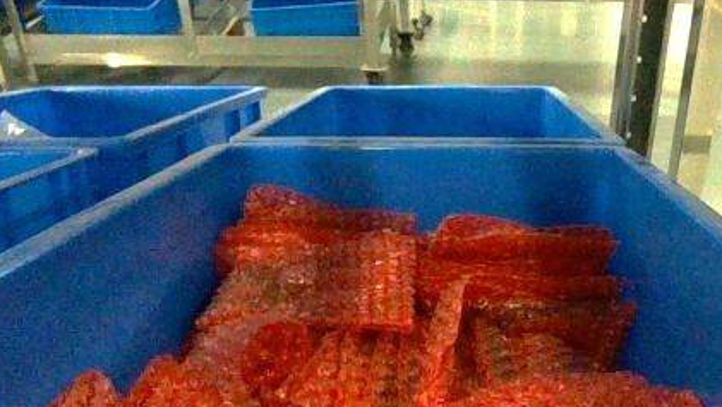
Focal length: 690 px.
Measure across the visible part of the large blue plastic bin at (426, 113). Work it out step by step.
Real size ≈ 35.6 cm
Edges: (275, 113), (590, 115)
Apparent size = √((590 - 275)² + (115 - 113)²) = 315 px
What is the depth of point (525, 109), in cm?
100.8
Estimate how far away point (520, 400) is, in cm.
32.7
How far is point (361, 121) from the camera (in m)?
0.99
